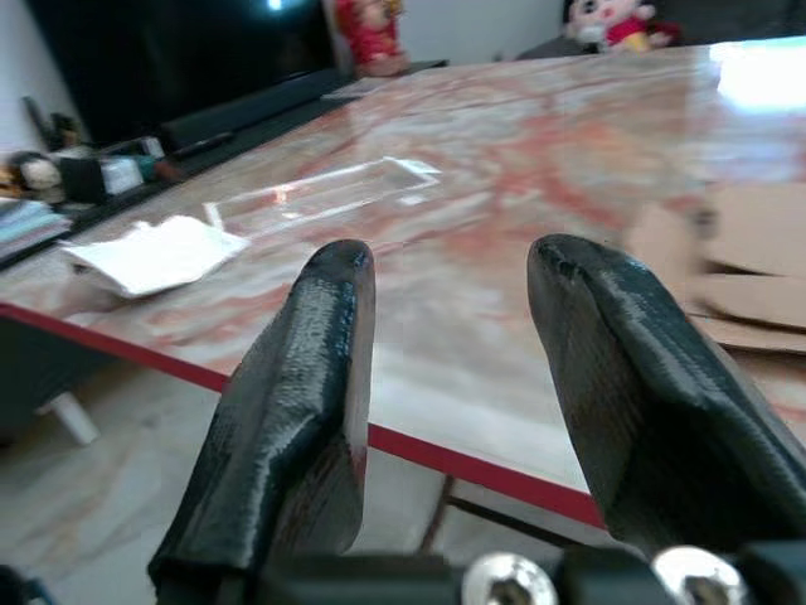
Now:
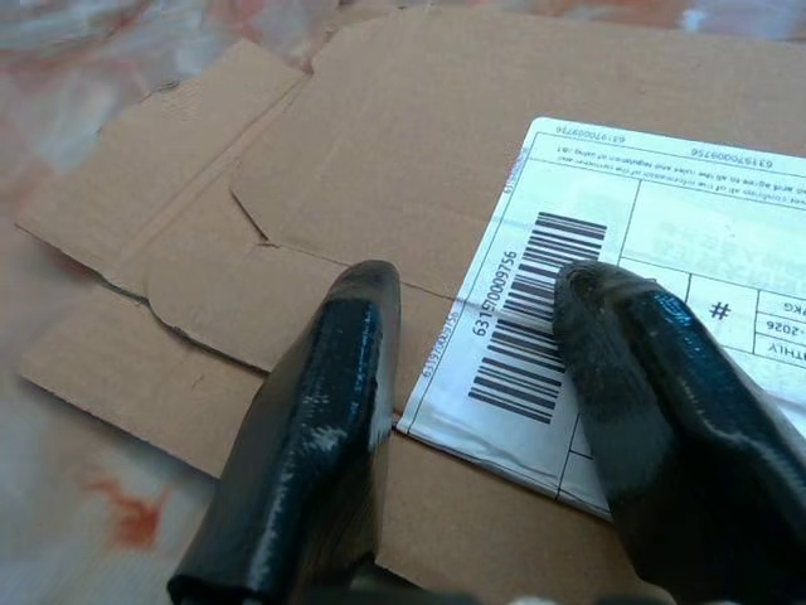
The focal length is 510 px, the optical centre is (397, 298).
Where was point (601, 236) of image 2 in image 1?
out of view
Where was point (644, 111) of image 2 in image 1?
out of view
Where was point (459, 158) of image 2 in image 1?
out of view
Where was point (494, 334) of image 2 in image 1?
out of view
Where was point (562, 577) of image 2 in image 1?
out of view
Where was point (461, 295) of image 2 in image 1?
out of view
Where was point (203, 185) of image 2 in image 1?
[663, 258]
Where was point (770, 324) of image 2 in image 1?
out of view
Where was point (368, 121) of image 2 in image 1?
[726, 225]
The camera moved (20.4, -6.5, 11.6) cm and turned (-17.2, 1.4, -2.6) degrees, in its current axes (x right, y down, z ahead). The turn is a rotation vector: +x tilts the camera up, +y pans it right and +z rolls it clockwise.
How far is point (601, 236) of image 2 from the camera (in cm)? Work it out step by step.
Same point in image 1: out of view, so can't triangulate
Depth by eye ≈ 11.7 cm
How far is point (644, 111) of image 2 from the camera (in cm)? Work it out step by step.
Same point in image 1: out of view, so can't triangulate
Depth by eye ≈ 15.0 cm
